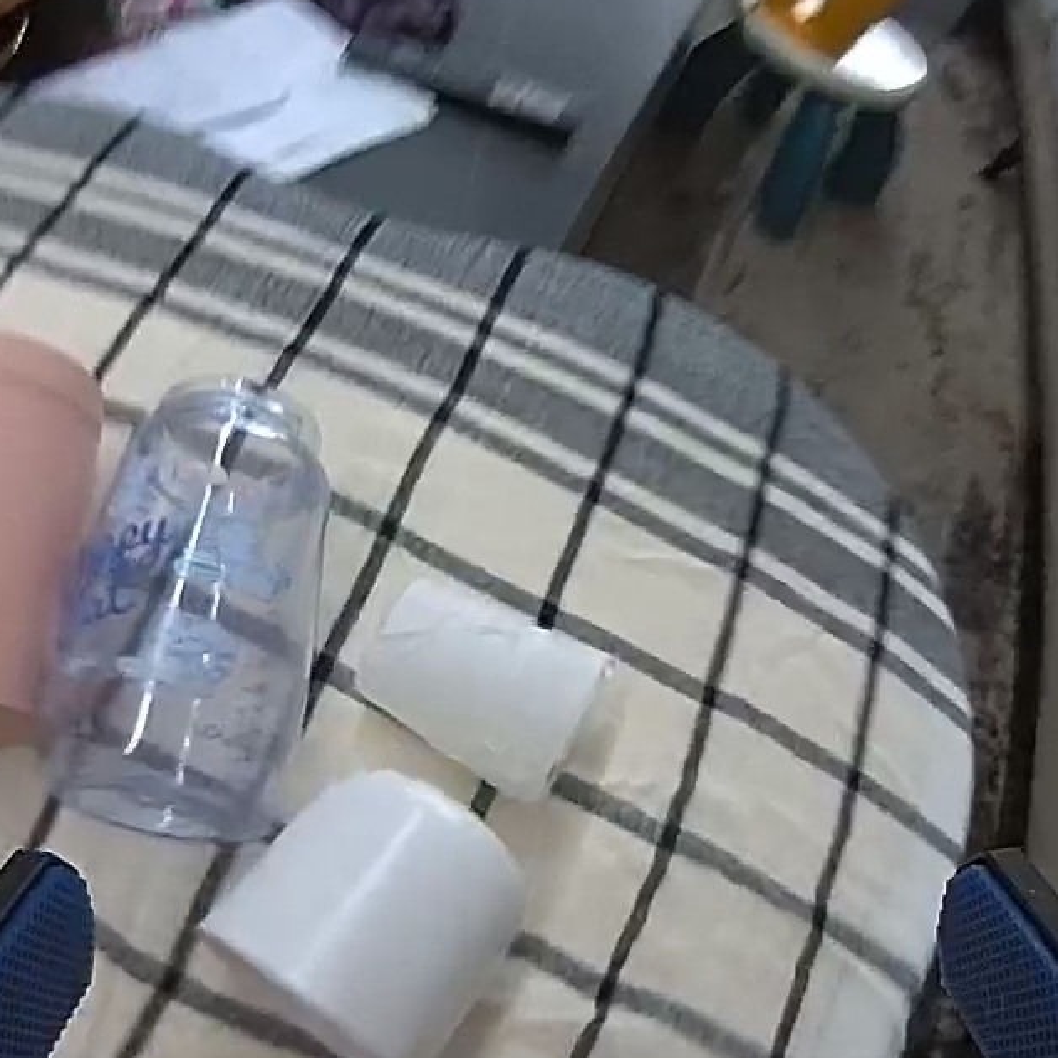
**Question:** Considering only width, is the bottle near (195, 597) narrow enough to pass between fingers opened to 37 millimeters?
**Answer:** no

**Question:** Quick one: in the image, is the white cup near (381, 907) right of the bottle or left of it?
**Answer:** right

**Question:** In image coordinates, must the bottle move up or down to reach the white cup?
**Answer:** down

